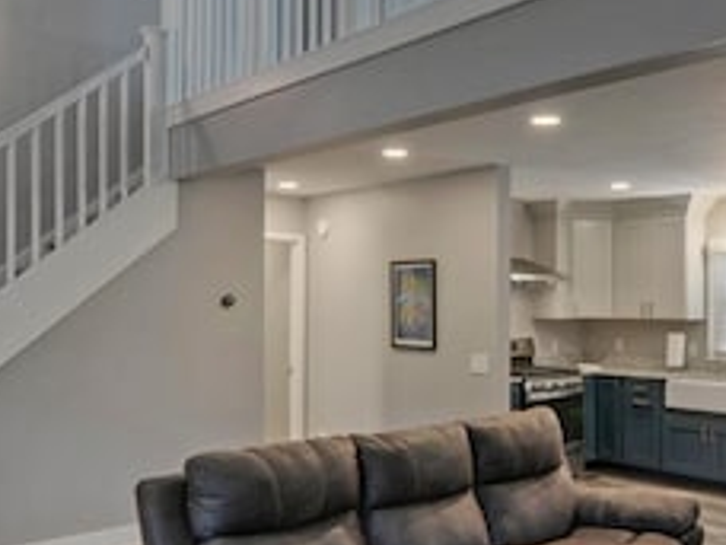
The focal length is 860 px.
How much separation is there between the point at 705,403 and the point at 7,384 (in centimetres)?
466

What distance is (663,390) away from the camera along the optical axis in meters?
6.56

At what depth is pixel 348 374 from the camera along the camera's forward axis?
7.17 m

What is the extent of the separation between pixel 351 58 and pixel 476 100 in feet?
2.98

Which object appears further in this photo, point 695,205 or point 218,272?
point 695,205

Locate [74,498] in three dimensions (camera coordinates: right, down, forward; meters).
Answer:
(-1.56, 1.26, 5.06)

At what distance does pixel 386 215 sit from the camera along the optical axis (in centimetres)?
680

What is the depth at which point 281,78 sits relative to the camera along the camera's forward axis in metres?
4.41

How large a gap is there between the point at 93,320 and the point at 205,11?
6.35 feet

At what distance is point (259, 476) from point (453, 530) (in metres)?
0.86

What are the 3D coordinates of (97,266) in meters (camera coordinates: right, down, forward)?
(-1.45, -0.03, 5.12)

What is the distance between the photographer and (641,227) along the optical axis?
739 centimetres

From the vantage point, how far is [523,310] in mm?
7888

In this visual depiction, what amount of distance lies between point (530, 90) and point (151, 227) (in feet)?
9.84

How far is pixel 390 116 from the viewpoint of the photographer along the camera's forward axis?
365cm

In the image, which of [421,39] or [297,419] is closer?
[421,39]

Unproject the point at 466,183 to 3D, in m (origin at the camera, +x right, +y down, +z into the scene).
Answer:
(0.76, -0.63, 5.99)

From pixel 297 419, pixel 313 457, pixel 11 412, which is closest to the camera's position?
pixel 313 457

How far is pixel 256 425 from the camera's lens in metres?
5.75

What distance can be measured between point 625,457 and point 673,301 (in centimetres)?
140

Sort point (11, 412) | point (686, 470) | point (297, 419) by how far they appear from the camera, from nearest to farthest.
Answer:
point (11, 412)
point (686, 470)
point (297, 419)

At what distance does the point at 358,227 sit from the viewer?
7122 millimetres

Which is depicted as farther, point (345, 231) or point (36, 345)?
point (345, 231)
